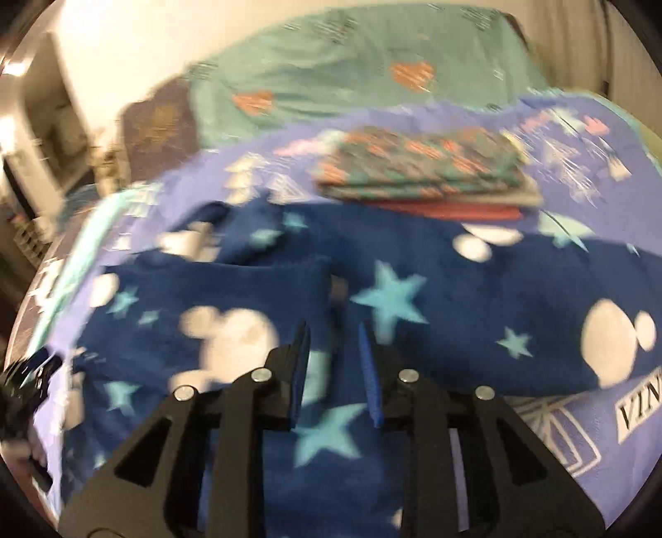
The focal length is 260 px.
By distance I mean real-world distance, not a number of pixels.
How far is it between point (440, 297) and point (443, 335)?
31 mm

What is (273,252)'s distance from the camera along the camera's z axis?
0.235m

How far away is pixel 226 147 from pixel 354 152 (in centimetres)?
53.4

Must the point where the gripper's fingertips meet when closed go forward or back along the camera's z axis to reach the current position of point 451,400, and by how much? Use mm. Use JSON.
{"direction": "back", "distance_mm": 62}

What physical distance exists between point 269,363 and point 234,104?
1.005 metres

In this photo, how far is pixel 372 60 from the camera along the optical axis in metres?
0.668

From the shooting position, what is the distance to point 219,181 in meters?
0.496

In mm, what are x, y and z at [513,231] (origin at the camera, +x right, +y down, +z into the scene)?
(160, -28, 181)

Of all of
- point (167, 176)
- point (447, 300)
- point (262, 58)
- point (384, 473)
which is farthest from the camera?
point (262, 58)

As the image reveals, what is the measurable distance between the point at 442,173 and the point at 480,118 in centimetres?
46.8

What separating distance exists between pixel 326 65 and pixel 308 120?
0.223 meters

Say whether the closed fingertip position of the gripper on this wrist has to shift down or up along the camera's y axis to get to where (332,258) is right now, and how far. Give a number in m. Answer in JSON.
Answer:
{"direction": "up", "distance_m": 0.040}

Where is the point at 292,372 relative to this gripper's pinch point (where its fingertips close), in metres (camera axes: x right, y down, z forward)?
(-0.015, 0.002, -0.048)

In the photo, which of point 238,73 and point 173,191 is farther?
point 238,73

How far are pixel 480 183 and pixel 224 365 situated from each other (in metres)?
0.257

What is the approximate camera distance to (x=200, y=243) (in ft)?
0.918

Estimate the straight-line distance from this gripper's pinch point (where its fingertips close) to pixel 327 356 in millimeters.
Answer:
34

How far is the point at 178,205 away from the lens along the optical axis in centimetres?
50.6

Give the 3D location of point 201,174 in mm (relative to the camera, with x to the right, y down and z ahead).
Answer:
(-320, -215, 540)

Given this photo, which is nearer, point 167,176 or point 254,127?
point 167,176

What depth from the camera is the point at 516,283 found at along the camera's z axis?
148mm

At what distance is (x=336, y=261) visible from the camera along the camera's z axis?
204 millimetres

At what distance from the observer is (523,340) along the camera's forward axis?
12.0 centimetres

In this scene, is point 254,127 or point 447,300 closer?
point 447,300

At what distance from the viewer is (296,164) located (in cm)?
46.2

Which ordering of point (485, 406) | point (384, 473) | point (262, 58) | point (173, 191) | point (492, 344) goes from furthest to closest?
point (262, 58)
point (173, 191)
point (492, 344)
point (384, 473)
point (485, 406)

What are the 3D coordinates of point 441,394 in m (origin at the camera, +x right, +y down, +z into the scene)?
(0.035, 0.041, 0.067)
